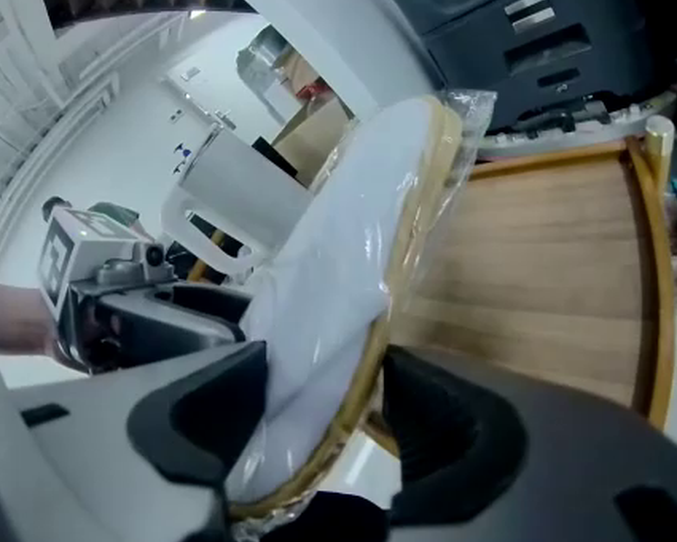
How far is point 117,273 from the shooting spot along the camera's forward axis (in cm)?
14.0

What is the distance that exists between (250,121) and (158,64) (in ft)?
5.080

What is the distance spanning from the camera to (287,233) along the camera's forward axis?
0.373 metres

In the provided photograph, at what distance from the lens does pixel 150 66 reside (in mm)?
1912

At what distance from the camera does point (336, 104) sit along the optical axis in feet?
1.993

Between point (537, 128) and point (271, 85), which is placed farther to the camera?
point (271, 85)

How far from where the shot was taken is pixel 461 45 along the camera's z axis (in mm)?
389

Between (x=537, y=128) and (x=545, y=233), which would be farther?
(x=537, y=128)

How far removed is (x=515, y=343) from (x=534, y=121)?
0.652 m

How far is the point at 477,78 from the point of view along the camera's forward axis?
1.467ft

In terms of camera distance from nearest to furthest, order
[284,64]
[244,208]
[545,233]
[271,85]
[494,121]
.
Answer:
1. [545,233]
2. [244,208]
3. [494,121]
4. [284,64]
5. [271,85]

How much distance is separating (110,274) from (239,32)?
437.7 cm

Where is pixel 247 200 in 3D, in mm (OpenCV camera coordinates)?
(-133, -101, 326)

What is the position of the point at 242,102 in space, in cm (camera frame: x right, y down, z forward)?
(-133.4, -230.6, 270.1)

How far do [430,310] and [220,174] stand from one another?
12.22 inches

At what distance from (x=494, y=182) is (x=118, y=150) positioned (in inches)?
139.34

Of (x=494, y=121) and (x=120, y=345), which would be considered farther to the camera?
(x=494, y=121)

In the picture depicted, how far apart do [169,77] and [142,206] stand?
1776 millimetres

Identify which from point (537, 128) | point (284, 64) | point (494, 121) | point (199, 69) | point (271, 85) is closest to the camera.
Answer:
point (537, 128)

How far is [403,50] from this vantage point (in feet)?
1.973

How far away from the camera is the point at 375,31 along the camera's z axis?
0.515m

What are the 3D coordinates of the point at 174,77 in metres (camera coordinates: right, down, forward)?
(-2.171, -2.470, 2.139)

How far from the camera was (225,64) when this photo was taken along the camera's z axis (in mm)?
2435
